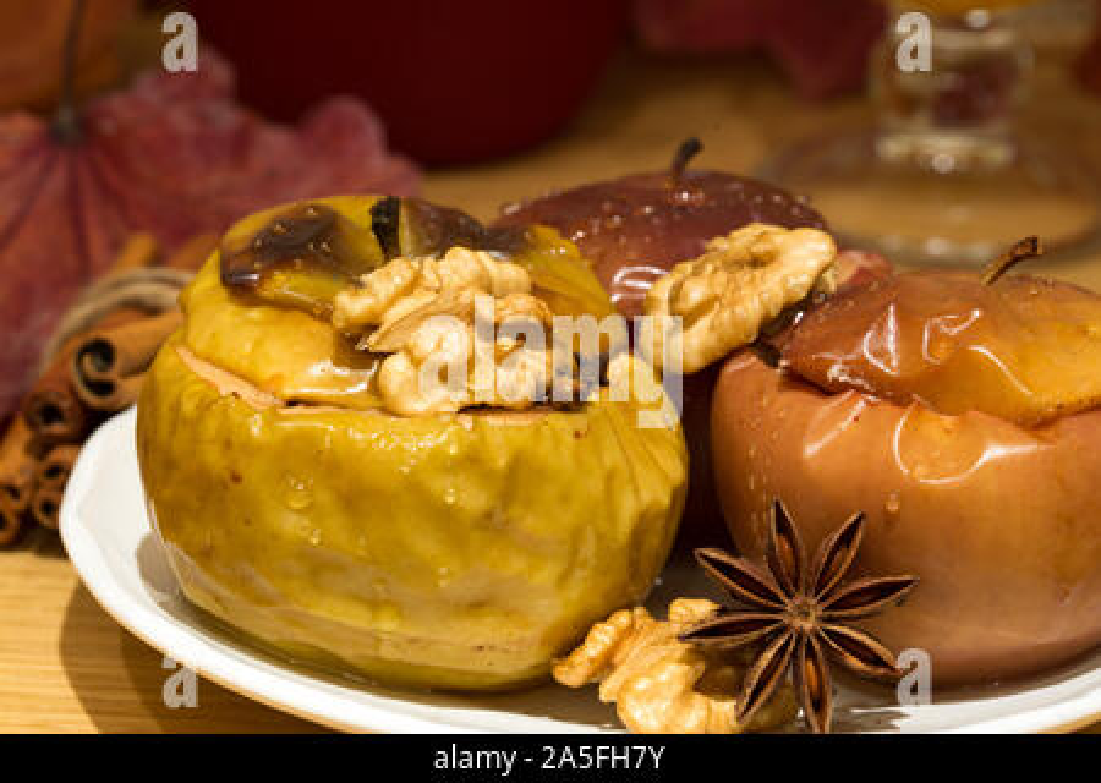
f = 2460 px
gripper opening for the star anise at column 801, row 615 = 3.0cm
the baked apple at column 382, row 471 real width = 6.9cm
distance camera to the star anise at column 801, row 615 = 31.5cm
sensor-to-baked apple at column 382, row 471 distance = 30.4cm
